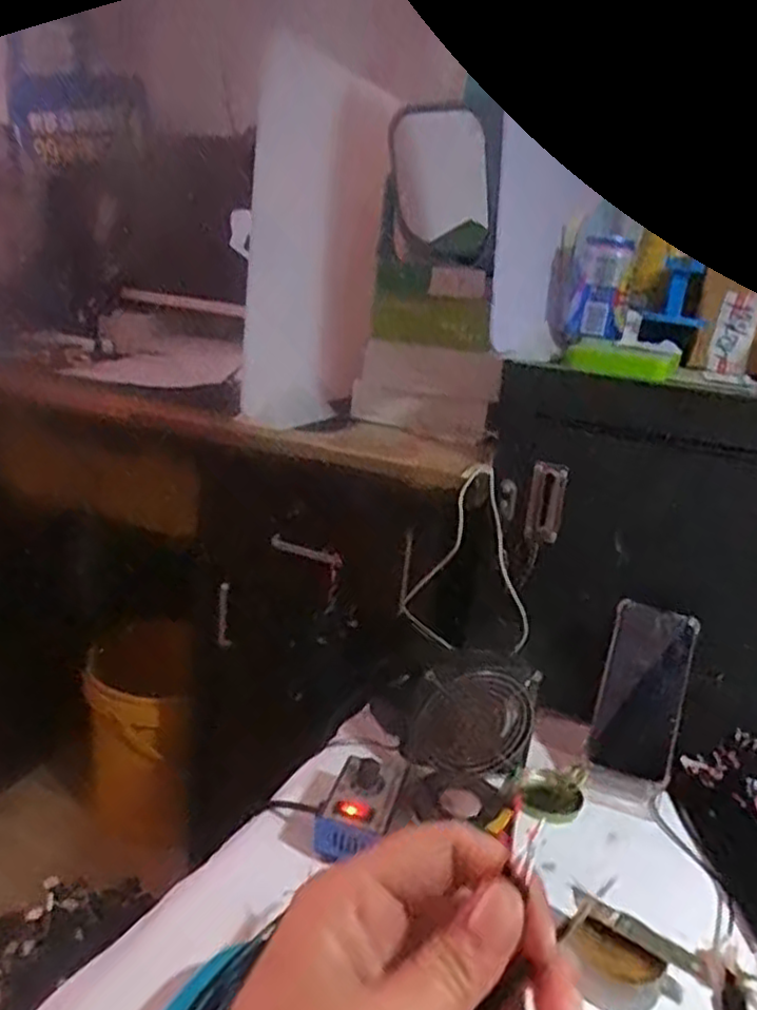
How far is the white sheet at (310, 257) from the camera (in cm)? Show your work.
Edges: (331, 58), (286, 430)
True span across the line of sight: about 44.4 cm
Span in the image = sqrt((331 - 286)^2 + (430 - 58)^2) = 375 px
Focal length: about 760 px
Distance from the camera = focal length * true span / span in the image = 760 * 44.4 / 375 = 90.0 cm
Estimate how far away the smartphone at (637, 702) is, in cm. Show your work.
Edges: (659, 609), (624, 777)
True span across the line of sight: about 16.8 cm
Span in the image = sqrt((659 - 624)^2 + (777 - 609)^2) = 172 px
Distance from the camera = focal length * true span / span in the image = 760 * 16.8 / 172 = 74.2 cm
